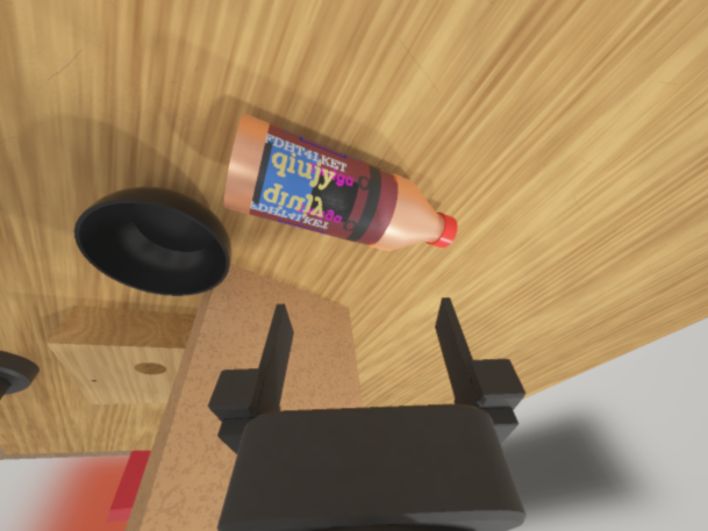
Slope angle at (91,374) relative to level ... 0 degrees
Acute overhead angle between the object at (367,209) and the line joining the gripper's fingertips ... 27 degrees
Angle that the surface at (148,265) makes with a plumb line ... 24 degrees
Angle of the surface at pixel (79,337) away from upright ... 0 degrees
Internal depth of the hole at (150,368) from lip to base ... 1 centimetre
